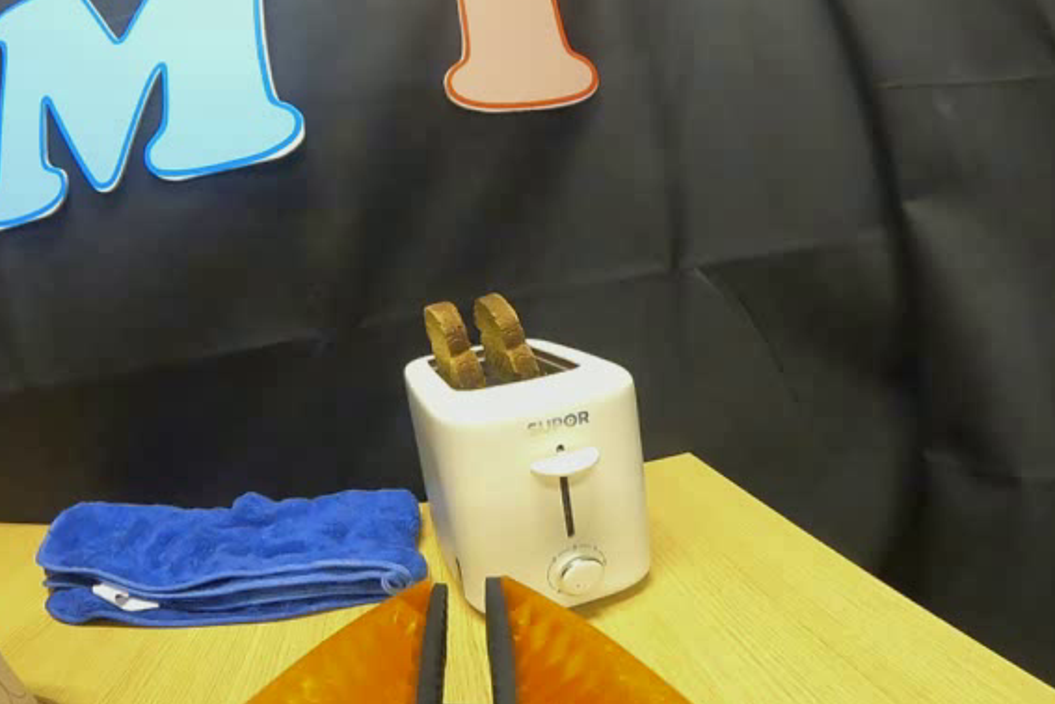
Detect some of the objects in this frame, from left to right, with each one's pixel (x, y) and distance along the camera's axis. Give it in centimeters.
1. blue towel: [257, 557], 38.9 cm
2. white toaster: [538, 483], 30.8 cm

